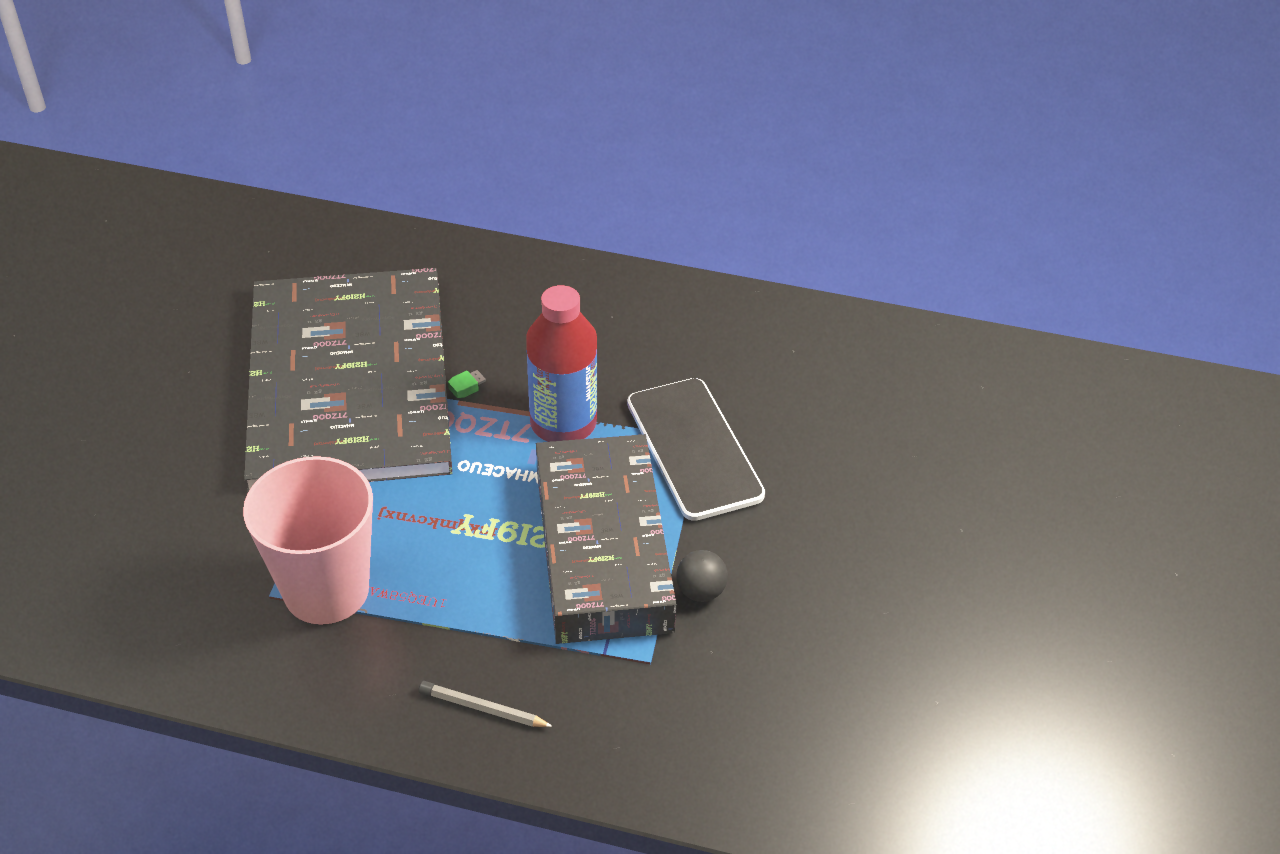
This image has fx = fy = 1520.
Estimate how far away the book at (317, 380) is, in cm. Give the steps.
True size ≈ 16.5 cm
Edges: (249, 386), (444, 371)
Size in the image = √((444 - 249)² + (386 - 371)²) = 196 px
Depth = focal length · true size / size in the image = 1520 · 16.5 / 196 = 128.0 cm
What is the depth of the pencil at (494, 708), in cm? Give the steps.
True size ≈ 10.0 cm
Edges: (419, 686), (549, 724)
Size in the image = √((549 - 419)² + (724 - 686)²) = 135 px
Depth = focal length · true size / size in the image = 1520 · 10.0 / 135 = 112.6 cm
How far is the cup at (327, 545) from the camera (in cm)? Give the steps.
True size ≈ 12.2 cm
Edges: (286, 462), (359, 608)
Size in the image = √((359 - 286)² + (608 - 462)²) = 163 px
Depth = focal length · true size / size in the image = 1520 · 12.2 / 163 = 113.8 cm
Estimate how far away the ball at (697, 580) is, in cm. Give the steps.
True size ≈ 3.8 cm
Edges: (684, 594), (719, 558)
Size in the image = √((719 - 684)² + (594 - 558)²) = 50 px
Depth = focal length · true size / size in the image = 1520 · 3.8 / 50 = 115.5 cm
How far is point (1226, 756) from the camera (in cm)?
108.6
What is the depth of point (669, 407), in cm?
129.7
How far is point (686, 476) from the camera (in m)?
1.244
